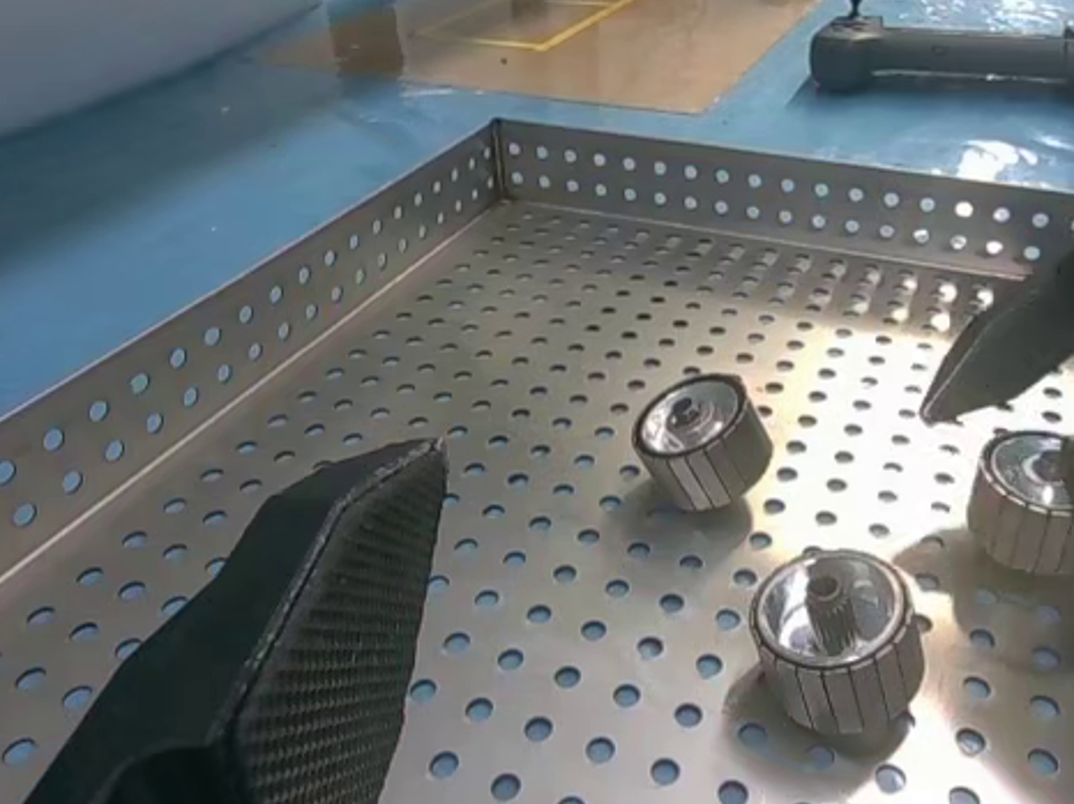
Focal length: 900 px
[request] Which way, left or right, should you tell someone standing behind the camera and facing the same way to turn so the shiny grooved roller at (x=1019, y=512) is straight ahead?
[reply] right
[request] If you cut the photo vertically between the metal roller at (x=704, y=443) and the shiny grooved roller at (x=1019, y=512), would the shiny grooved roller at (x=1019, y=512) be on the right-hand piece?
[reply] yes
